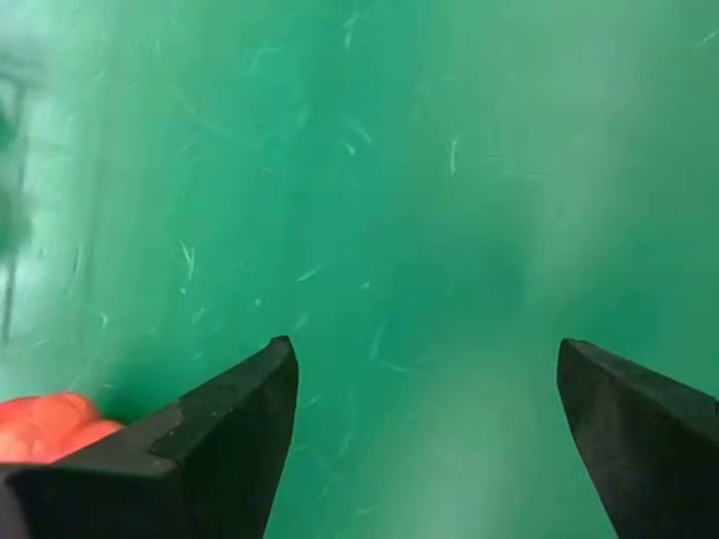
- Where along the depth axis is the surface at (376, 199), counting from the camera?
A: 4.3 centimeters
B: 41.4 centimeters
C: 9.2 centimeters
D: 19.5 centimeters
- D
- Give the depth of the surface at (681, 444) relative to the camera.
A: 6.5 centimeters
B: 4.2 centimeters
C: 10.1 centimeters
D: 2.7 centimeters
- A
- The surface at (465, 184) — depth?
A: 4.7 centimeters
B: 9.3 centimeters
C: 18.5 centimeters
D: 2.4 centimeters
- C
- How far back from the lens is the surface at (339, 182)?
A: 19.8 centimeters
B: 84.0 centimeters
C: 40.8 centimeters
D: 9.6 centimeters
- A
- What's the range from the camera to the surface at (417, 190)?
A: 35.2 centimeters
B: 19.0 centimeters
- B
